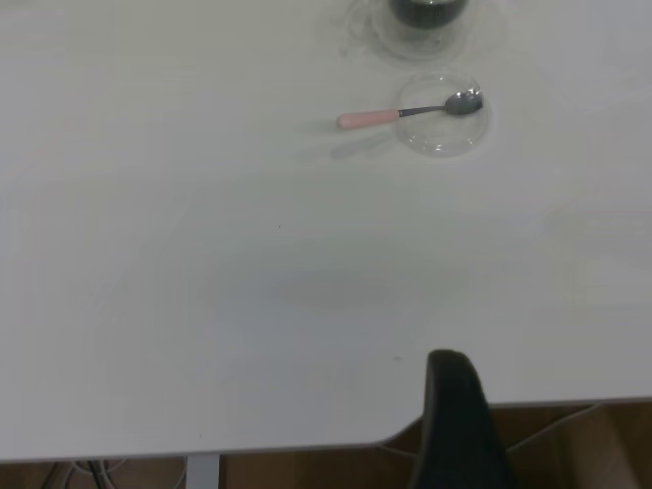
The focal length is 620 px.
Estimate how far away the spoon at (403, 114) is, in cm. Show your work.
Physical size ~ 13.0 cm
Opposite edges: (340, 127), (482, 99)
Size in pixels = sqrt((482 - 340)**2 + (127 - 99)**2) = 145 px
Depth = focal length * physical size / size in pixels = 620 * 13.0 / 145 = 55.6 cm
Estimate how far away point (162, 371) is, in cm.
47.1
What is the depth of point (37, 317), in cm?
49.0
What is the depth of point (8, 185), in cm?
54.1
